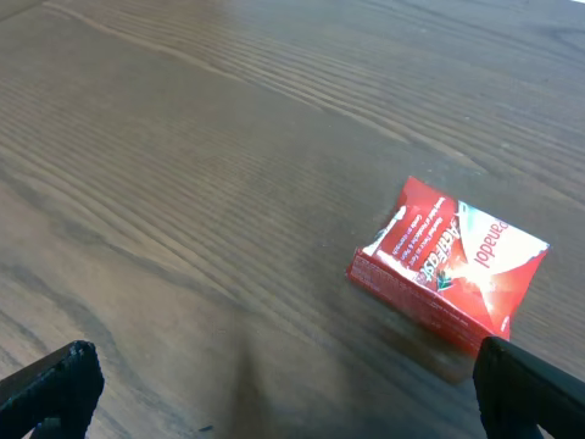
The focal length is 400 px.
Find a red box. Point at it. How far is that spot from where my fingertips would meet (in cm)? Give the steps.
Where the fingertips would meet: at (274, 360), depth: about 9.5 cm
Red box: at (450, 261), depth: about 20.3 cm
Ahead = object depth - fingertip depth = 20.3 - 9.5 = 10.8 cm
Right of the fingertips: about 9.0 cm
Down from the fingertips: about -1.2 cm
Distance = sqrt(ahead^2 + right^2 + down^2) = sqrt(10.8^2 + 9.0^2 + (-1.2)^2) = 14.1 cm
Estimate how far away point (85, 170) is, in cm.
29.0
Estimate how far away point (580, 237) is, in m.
0.255
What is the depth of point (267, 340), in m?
0.213
